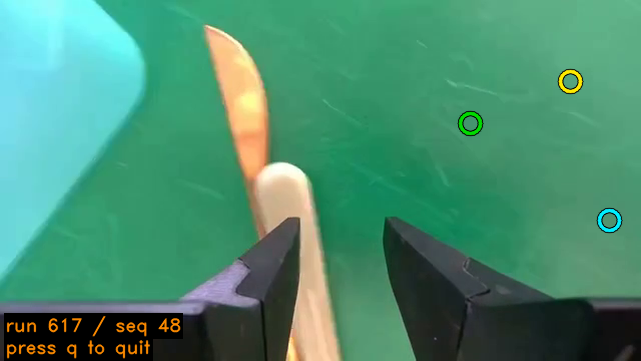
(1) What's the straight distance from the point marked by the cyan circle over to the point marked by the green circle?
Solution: 5.8 centimeters
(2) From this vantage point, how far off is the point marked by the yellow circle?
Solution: 10.7 centimeters
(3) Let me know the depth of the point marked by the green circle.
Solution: 11.3 centimeters
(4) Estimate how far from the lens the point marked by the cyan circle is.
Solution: 11.1 centimeters
